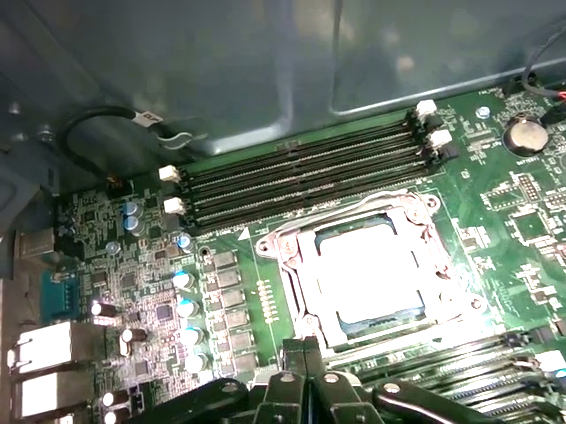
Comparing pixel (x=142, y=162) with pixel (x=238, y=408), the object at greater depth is pixel (x=142, y=162).
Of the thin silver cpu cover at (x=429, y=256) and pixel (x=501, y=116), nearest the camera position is the thin silver cpu cover at (x=429, y=256).
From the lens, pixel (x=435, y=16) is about 15.5 cm away.
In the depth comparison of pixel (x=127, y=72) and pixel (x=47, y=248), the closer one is pixel (x=127, y=72).
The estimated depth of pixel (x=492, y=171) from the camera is 19.6 cm.
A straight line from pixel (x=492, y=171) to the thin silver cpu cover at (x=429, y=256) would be 6.7 cm long.
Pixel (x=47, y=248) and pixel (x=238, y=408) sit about 13.0 cm from each other.
